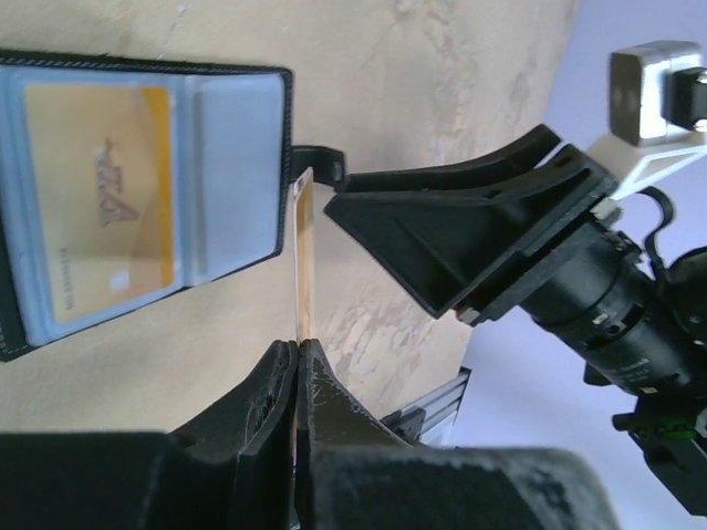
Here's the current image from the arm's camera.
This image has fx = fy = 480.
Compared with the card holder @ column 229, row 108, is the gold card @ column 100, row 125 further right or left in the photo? left
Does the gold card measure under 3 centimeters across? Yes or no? No
